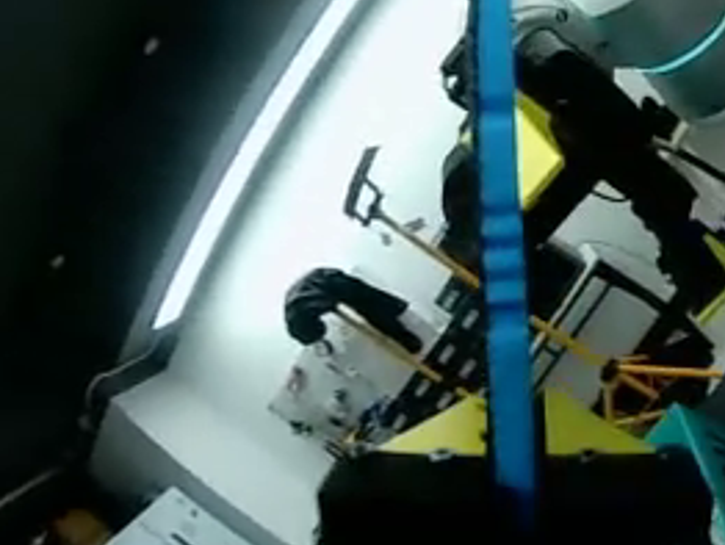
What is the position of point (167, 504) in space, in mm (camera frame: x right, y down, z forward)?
(-1171, 1326, 3028)

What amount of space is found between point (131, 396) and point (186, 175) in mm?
1459

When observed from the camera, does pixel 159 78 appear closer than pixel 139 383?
Yes

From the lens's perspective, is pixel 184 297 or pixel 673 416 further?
pixel 184 297

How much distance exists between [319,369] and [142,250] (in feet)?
4.39

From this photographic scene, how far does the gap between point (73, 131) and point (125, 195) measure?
61.9 cm

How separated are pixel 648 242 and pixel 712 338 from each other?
2.168 feet

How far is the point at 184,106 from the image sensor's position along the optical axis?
10.993ft

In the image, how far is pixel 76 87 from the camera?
2829mm

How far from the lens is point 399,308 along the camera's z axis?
275.7 centimetres

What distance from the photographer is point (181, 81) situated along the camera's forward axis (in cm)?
332.7

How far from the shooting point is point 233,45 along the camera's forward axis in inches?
126.01

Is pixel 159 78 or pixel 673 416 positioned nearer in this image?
pixel 673 416

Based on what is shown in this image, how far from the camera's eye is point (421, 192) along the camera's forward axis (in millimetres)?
3130

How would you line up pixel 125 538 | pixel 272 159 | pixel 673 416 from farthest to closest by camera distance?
pixel 272 159, pixel 125 538, pixel 673 416

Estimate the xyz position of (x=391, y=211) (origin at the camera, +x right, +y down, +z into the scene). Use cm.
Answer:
(16.0, -33.5, 321.0)

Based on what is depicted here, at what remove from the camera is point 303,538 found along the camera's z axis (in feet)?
10.56

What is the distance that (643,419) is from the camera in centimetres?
233.0

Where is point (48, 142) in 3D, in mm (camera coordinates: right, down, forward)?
(-1817, -630, 2899)

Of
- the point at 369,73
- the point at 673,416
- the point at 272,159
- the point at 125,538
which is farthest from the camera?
the point at 272,159

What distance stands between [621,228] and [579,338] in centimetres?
65.1

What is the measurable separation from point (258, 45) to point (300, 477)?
8.753 feet

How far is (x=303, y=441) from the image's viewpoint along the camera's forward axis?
372.3cm
